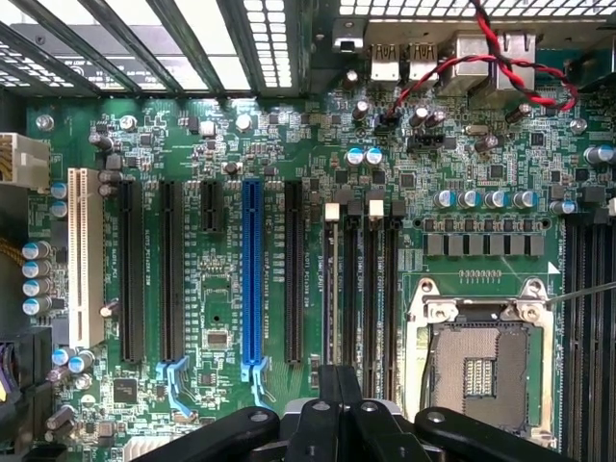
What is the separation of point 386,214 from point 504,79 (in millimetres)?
79

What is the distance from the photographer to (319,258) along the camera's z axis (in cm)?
19.3

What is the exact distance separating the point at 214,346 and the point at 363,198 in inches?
4.23

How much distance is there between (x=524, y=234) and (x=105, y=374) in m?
0.227

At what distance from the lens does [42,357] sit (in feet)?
0.609

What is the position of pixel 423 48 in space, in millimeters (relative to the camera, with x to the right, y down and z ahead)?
(54, -87, 174)

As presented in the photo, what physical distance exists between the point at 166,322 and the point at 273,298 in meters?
0.055

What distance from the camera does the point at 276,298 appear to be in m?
0.194

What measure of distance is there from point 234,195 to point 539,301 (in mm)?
164

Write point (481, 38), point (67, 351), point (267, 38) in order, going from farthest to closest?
1. point (67, 351)
2. point (481, 38)
3. point (267, 38)

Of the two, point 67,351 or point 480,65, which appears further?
point 67,351

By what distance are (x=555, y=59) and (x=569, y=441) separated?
19.4 centimetres

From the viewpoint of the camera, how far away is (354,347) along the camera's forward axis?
0.635 feet

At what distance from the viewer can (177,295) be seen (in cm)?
19.1

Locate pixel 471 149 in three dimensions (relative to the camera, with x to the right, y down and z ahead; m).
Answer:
(0.084, -0.044, 0.193)

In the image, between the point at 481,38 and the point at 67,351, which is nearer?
the point at 481,38

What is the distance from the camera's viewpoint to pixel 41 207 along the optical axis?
0.626 ft

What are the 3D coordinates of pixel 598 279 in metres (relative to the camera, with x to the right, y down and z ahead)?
(0.150, 0.023, 0.193)

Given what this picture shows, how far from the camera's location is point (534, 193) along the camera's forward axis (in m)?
0.186

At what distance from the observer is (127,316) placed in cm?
18.8

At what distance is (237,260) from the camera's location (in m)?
0.194

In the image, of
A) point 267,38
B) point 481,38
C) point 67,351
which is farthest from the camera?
point 67,351
